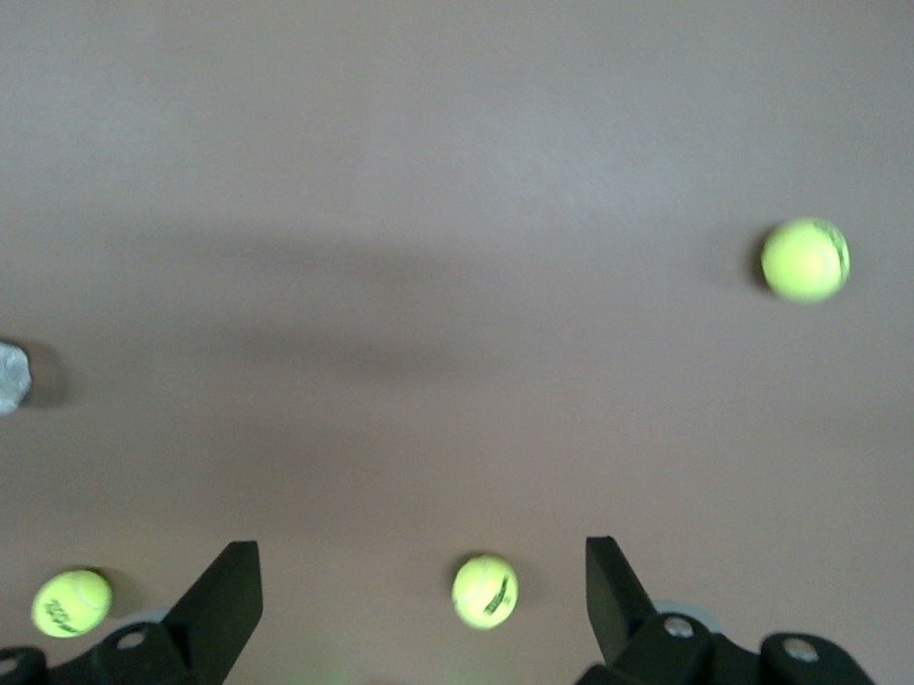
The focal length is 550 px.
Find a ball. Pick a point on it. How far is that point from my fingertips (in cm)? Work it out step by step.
Where the fingertips would meet: pixel (424, 545), depth ~ 16.4 cm
Ball: pixel (804, 253), depth ~ 47.0 cm
Ahead = object depth - fingertip depth = 47.0 - 16.4 = 30.6 cm
Right of the fingertips ~ 30.6 cm
Down from the fingertips ~ -13.8 cm
Distance = sqrt(ahead**2 + right**2 + down**2) = sqrt(30.6**2 + 30.6**2 + (-13.8)**2) = 45.4 cm
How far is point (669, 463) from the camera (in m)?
0.578
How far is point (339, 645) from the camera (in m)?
0.661
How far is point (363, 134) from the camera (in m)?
0.509
